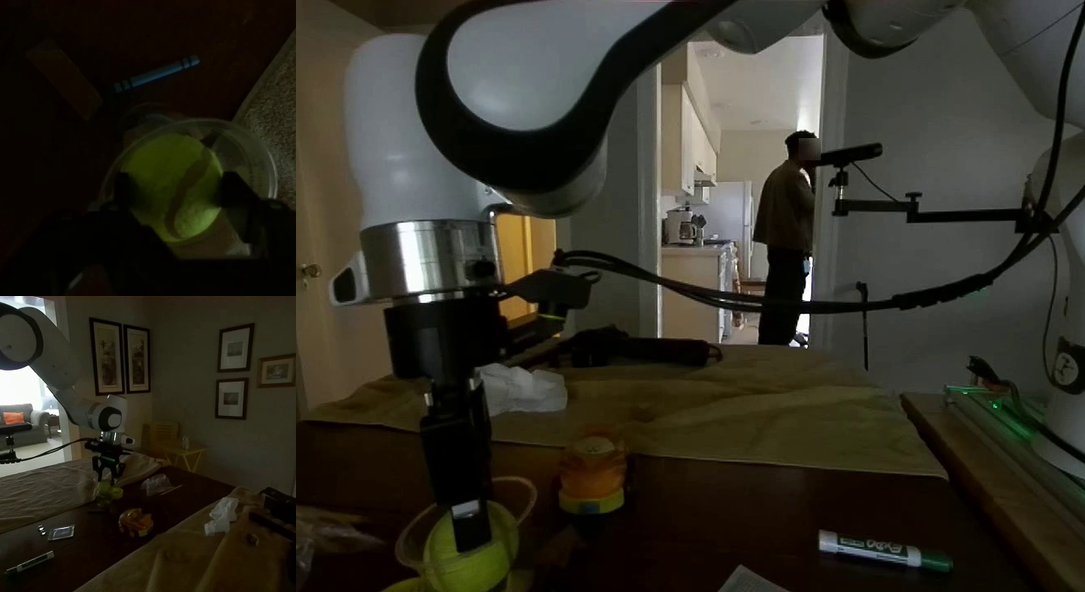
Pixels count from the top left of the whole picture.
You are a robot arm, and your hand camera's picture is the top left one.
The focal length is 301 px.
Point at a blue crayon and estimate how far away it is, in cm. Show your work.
Position in the image: (156, 74)
Edge pixels: (113, 89), (198, 58)
Apparent span = √((198 - 113)² + (89 - 58)²) = 90 px
True span ≈ 7.5 cm
Distance from the camera = focal length × true span / apparent span = 301 × 7.5 / 90 = 25.1 cm
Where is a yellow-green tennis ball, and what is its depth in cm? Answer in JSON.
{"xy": [174, 164], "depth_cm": 15.9}
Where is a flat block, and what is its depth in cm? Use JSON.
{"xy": [64, 79], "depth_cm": 22.0}
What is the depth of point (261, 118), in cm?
27.2
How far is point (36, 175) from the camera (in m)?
0.26
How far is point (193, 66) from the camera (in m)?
0.26
